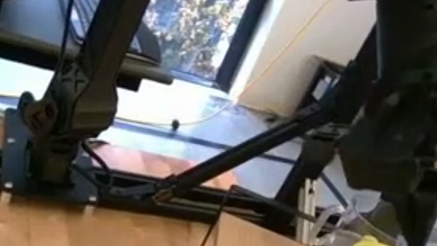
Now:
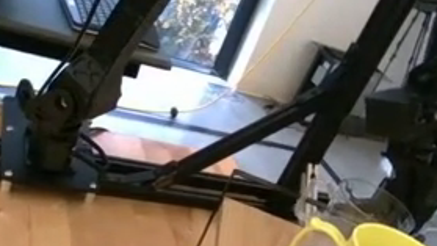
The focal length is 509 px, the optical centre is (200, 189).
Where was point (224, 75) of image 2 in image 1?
[226, 88]
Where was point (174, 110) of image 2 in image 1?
[176, 122]
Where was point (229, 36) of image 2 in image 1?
[231, 49]
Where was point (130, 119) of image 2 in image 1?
[133, 132]
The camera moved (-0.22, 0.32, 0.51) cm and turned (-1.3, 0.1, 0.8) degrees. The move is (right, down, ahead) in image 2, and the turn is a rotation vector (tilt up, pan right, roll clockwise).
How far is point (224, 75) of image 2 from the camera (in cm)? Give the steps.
Same point in image 1: (226, 88)
Lens distortion: small
Without the rotation = (226, 88) rotated by (1.3, -0.1, -0.8) degrees = (224, 76)
Shift in y = 76 − 75 = 1 px, too small to triangulate
Estimated depth ≈ 369.8 cm
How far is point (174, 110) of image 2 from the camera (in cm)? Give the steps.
Same point in image 1: (176, 122)
Lens distortion: small
Without the rotation = (176, 122) rotated by (1.3, -0.1, -0.8) degrees = (174, 111)
Shift in y = 111 − 110 = 1 px, too small to triangulate
Estimated depth ≈ 302.4 cm
